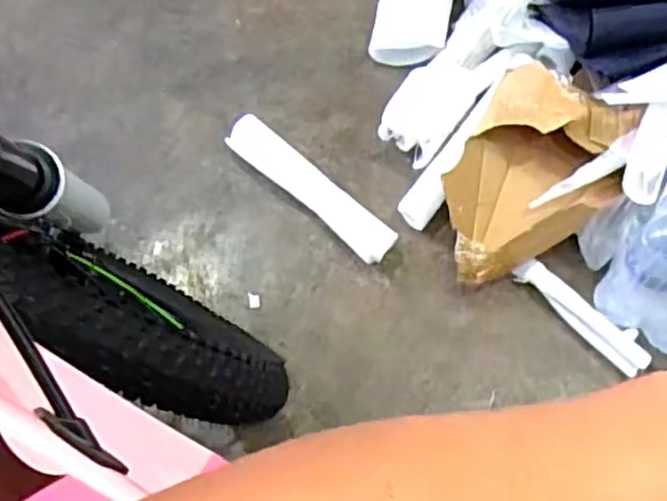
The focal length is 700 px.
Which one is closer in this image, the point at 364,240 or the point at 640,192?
the point at 640,192

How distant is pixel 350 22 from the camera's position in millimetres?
1031

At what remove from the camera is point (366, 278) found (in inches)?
33.30

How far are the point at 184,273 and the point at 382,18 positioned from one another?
0.47 m

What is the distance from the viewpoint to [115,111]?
97.5 centimetres

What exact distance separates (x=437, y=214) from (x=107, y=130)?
1.513 ft

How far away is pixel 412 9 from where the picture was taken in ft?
3.27

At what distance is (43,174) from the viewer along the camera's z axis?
0.41 m

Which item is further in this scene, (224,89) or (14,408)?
(224,89)

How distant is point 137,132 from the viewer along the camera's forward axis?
958 mm

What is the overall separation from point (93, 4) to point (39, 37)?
97 mm

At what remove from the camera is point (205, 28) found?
1049mm

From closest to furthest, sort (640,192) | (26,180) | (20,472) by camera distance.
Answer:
(20,472) < (26,180) < (640,192)

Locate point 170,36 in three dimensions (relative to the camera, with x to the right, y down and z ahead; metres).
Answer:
(-0.241, -0.317, 1.040)

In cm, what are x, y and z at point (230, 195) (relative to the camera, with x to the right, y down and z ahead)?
(-13.2, -7.0, 90.1)

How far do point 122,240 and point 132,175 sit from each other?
10.6cm

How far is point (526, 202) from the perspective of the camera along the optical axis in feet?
2.81

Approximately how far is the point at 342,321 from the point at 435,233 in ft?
0.53

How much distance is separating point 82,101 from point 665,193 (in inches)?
29.75

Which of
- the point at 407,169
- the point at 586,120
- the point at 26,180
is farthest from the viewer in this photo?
the point at 407,169

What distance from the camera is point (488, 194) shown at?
0.85m

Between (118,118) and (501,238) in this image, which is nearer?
(501,238)

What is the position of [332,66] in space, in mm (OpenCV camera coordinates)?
(-1, -262, 1000)
